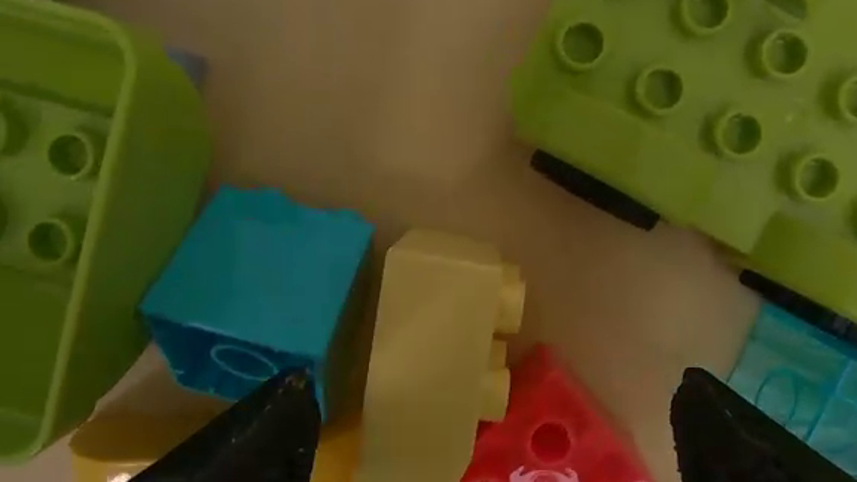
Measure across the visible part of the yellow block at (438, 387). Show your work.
Physical size ≈ 2.5 cm
Endpoints: (367, 376), (508, 399)
Size in the image = sqrt((508 - 367)^2 + (399 - 376)^2) = 143 px
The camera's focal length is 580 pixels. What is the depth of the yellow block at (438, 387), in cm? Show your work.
Distance from the camera = focal length * physical size / size in the image = 580 * 2.5 / 143 = 10.1 cm
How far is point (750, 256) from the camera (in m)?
0.11
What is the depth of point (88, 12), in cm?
8.0
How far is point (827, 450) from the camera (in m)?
0.11
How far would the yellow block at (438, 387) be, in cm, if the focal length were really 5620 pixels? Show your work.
Distance from the camera = focal length * physical size / size in the image = 5620 * 2.5 / 143 = 98.3 cm
